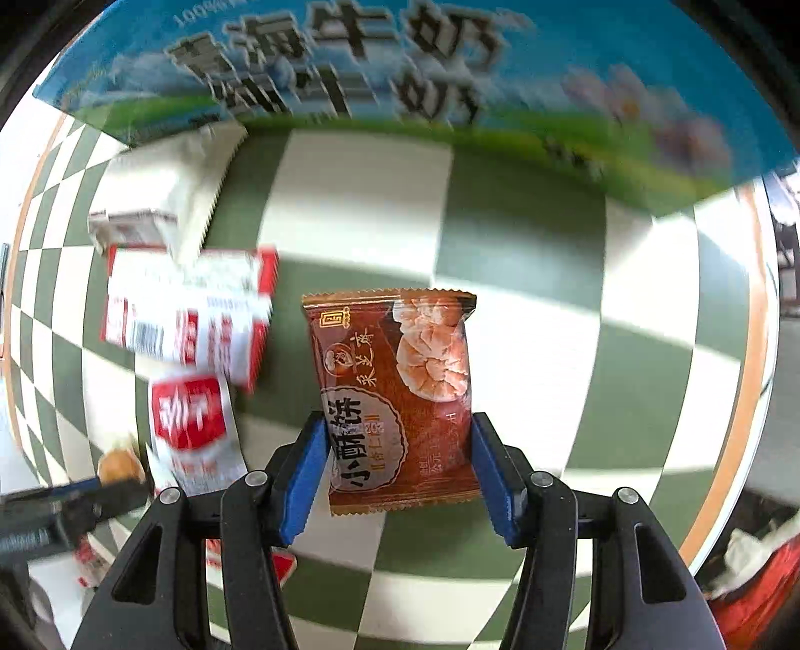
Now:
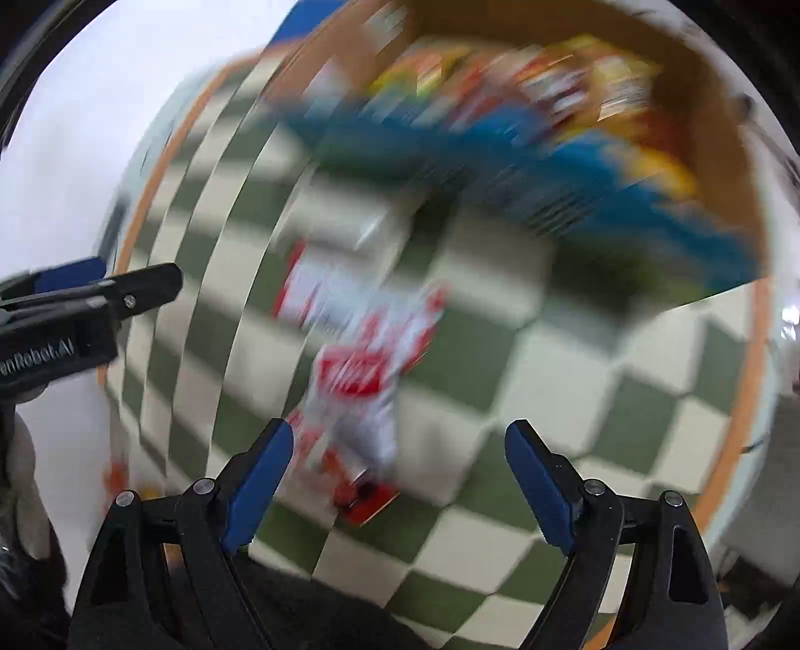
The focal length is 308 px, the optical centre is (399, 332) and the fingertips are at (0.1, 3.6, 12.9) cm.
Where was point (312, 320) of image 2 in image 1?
[131, 340]
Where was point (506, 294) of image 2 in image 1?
[387, 239]
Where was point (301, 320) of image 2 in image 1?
[122, 341]
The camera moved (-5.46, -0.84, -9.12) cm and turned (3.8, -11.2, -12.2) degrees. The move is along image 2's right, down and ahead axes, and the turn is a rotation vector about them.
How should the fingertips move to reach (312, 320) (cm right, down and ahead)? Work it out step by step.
Same point in image 1: (131, 340)
Lens distortion: too large to triangulate
Depth ≈ 25.6 cm
Right of the camera ≈ -7.5 cm
Down from the camera ≈ -1.0 cm
Offset = (right, down, depth) - fingertips = (-7.5, -1.0, 25.6) - (0.1, 3.6, 12.9) = (-7.6, -4.6, 12.7) cm
Between the fingers? no
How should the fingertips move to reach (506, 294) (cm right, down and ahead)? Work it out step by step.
Same point in image 1: (387, 239)
Lens distortion: too large to triangulate
Depth ≈ 22.1 cm
Right of the camera ≈ 8.0 cm
Down from the camera ≈ -2.9 cm
Offset = (right, down, depth) - fingertips = (8.0, -2.9, 22.1) - (0.1, 3.6, 12.9) = (7.9, -6.5, 9.2) cm
Between the fingers? no
